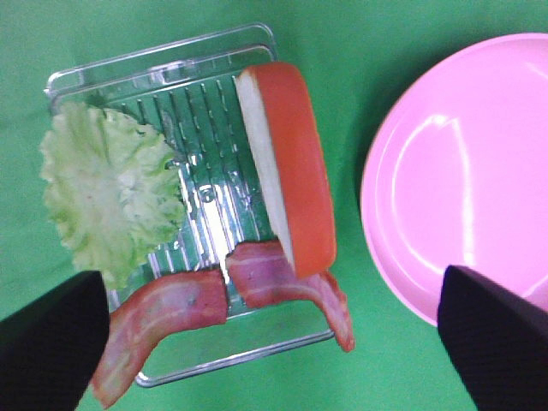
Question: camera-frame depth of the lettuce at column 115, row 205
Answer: 0.28 m.

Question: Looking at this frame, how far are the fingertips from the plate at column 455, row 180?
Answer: 0.23 m.

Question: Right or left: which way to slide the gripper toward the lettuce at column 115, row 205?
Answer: Left.

